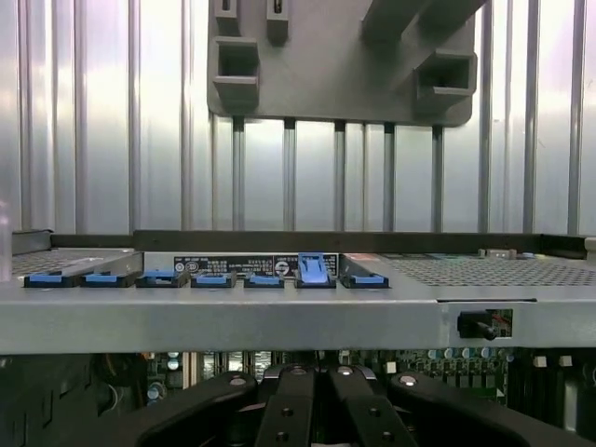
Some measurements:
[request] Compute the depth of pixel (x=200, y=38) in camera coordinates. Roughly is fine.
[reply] Roughly 28 cm
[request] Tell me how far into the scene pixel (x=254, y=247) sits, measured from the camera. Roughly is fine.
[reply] Roughly 27 cm
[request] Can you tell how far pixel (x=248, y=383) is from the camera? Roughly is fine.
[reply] Roughly 10 cm
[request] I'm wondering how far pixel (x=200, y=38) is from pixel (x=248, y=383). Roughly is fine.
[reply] Roughly 26 cm
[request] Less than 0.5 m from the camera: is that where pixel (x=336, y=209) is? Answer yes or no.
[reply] Yes
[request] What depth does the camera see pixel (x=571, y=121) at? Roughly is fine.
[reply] Roughly 30 cm
